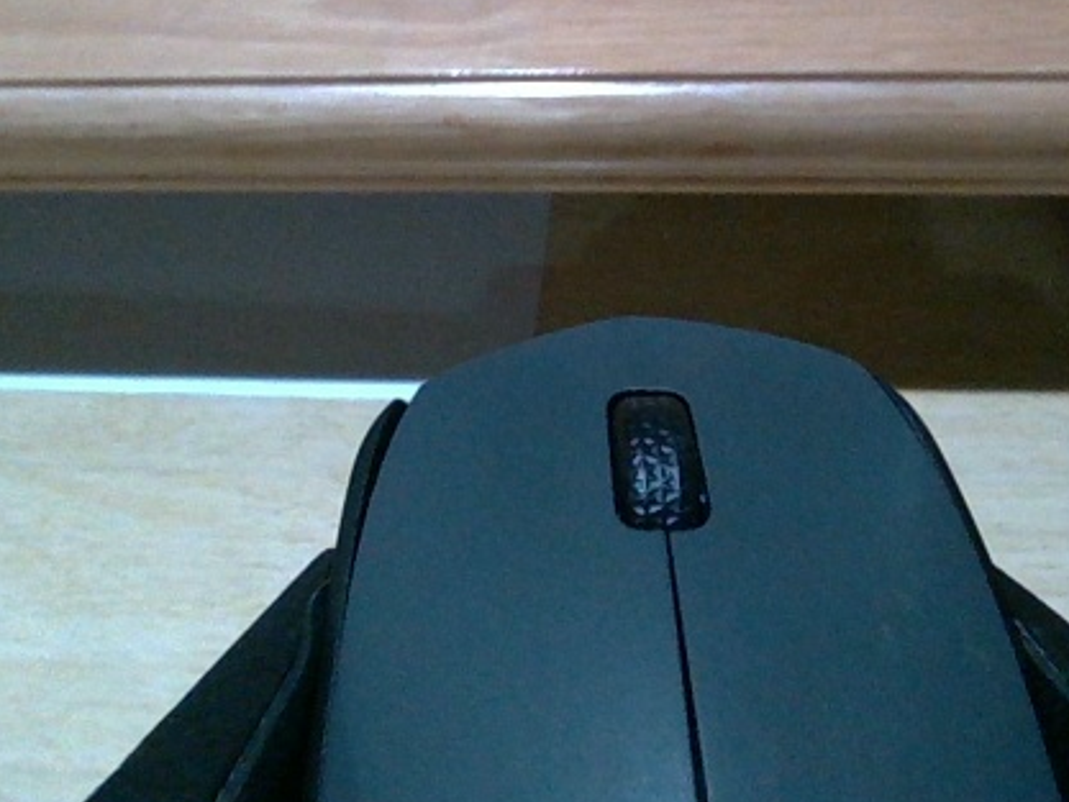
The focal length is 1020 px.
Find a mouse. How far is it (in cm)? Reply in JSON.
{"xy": [675, 687], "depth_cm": 7.6}
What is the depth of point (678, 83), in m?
0.167
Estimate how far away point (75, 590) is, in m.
0.198
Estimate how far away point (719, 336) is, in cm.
10.6
